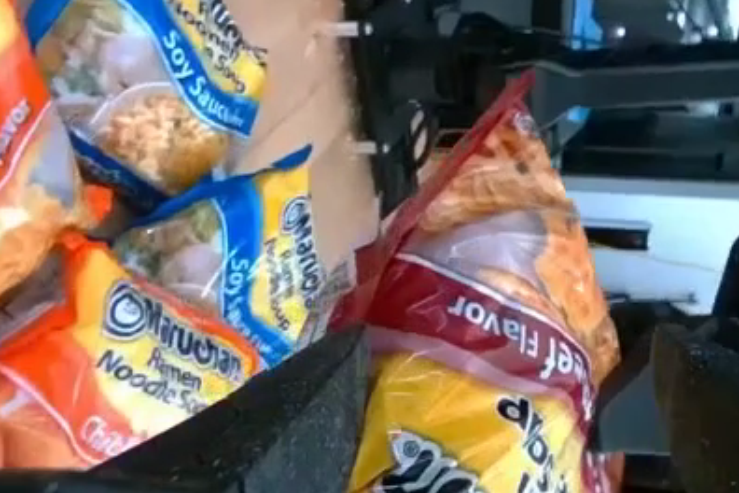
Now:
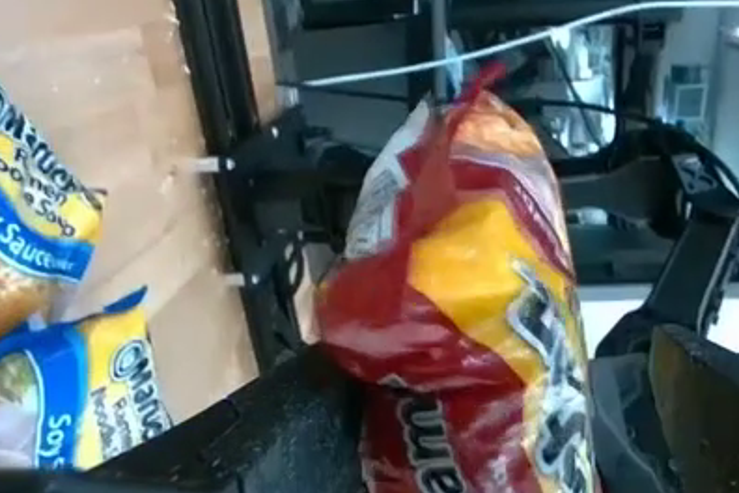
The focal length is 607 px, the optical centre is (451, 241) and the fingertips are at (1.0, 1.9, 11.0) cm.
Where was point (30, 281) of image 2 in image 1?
[213, 133]
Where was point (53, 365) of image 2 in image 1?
[234, 213]
